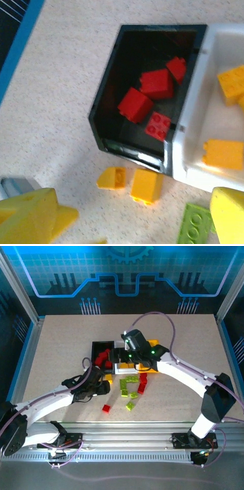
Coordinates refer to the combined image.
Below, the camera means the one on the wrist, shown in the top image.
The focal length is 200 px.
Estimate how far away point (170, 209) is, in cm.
27.0
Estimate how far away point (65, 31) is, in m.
0.456
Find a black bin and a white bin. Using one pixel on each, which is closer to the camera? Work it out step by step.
Black bin: at (142, 48), depth ≈ 30.5 cm
White bin: at (236, 127), depth ≈ 25.4 cm
Compare the depths: 25.4 < 30.5
Closer to the camera: white bin
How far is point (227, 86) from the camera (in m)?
0.231
